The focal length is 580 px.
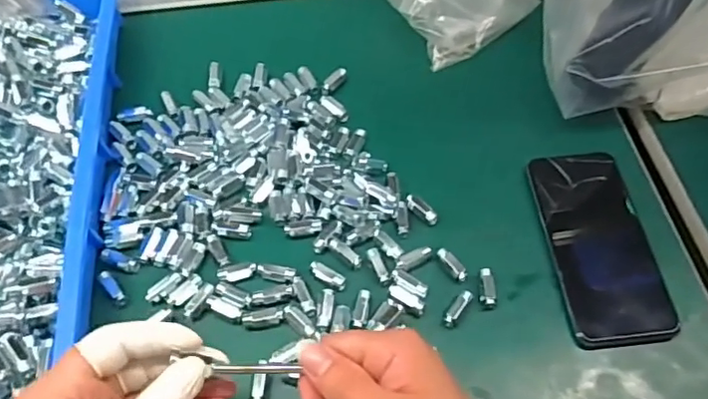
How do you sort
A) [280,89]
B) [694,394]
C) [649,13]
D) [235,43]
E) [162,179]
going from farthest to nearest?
[235,43] > [280,89] > [162,179] > [649,13] > [694,394]

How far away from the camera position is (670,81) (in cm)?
46.8

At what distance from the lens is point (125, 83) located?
1.910 feet

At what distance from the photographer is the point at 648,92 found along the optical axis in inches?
19.08

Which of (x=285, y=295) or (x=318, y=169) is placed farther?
(x=318, y=169)

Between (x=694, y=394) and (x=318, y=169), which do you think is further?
(x=318, y=169)

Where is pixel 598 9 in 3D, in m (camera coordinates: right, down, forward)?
(0.191, -0.147, 0.460)

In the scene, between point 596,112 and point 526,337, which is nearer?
point 526,337

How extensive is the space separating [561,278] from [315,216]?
0.184m

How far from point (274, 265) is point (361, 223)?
0.072m

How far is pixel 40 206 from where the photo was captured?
0.418m

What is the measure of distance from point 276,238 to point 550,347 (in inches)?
8.22

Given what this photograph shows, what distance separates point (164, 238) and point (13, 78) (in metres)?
0.174

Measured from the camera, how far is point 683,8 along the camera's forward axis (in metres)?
0.453

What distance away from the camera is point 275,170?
463mm

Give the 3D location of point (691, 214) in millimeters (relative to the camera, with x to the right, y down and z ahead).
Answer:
(260, 12, 443)

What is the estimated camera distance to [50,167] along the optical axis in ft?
1.418

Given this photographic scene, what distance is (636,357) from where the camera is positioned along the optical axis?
1.261ft

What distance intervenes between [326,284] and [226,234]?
3.37 inches

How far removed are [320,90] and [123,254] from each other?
210 millimetres

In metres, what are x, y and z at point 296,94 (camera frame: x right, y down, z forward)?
(-0.049, -0.089, 0.508)

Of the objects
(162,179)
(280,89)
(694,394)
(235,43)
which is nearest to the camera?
(694,394)

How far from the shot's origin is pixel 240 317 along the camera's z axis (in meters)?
0.399
